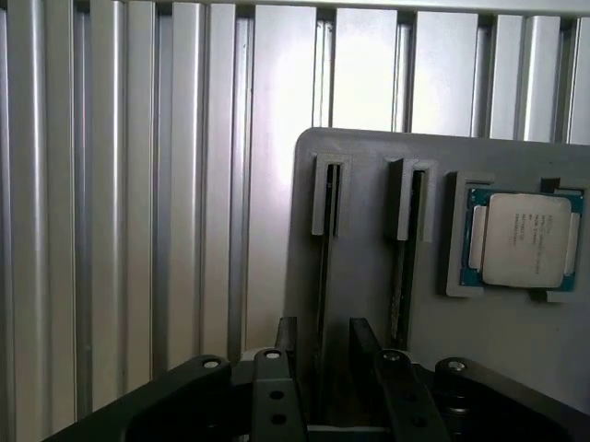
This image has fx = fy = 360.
**Question:** What distance is the square silver-capped processor chip seen at (527, 229) from the camera at? (in inches)
**Answer:** 6.4

**Question:** Estimate how far from the lens the grey plastic holder plate seen at (531, 340) is. (in inches)
**Answer:** 7.0

**Question:** Would you mind estimating how wide the square silver-capped processor chip seen at (527, 229) is? (in inches)
**Answer:** 1.5

**Question:** What is the true 3D distance from the grey plastic holder plate seen at (531, 340) to the square silver-capped processor chip seen at (527, 229)? (in inches)
**Answer:** 2.3

